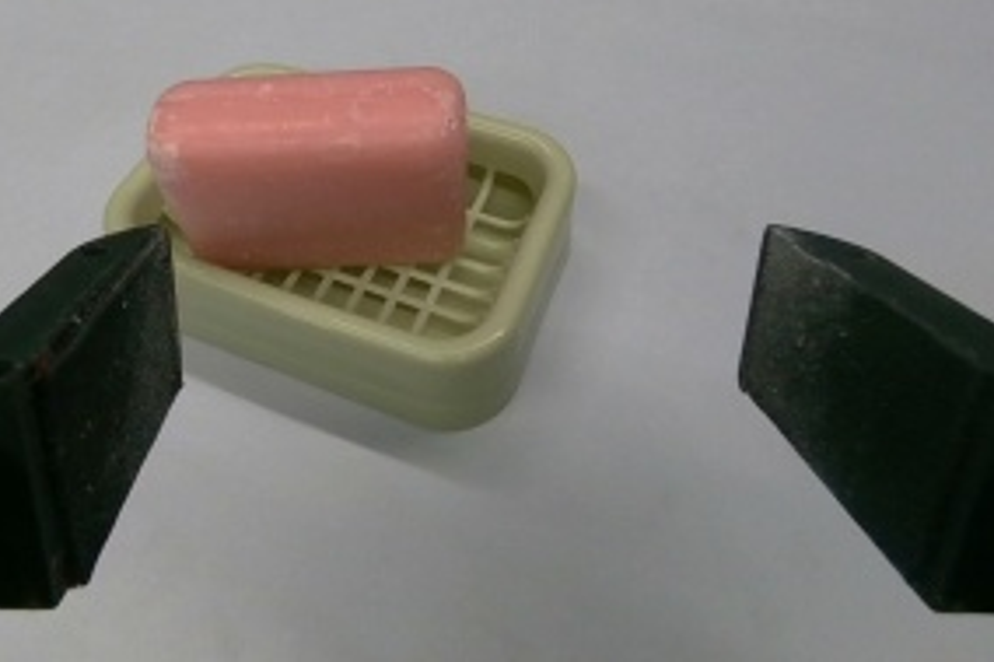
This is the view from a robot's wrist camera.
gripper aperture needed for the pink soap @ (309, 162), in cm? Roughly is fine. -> ~5 cm
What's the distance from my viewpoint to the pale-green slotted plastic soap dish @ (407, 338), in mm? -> ~183 mm
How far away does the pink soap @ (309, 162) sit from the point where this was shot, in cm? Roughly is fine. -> ~18 cm
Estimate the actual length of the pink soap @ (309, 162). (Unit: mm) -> ~73 mm
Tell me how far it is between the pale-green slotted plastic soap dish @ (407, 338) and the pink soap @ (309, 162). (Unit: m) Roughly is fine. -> ~0.05 m
